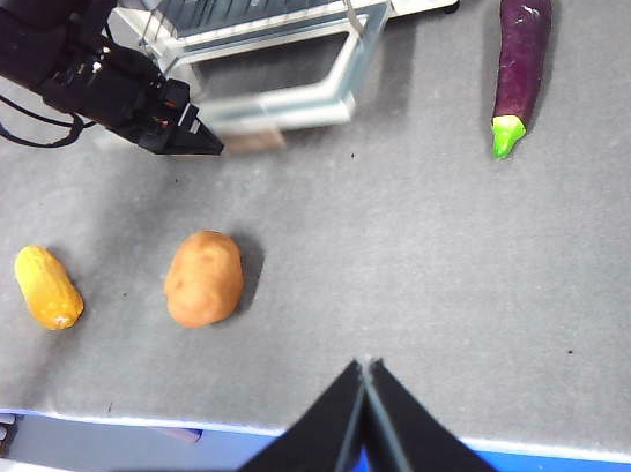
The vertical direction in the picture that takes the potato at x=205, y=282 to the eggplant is up.
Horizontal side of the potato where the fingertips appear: right
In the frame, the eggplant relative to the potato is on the right.
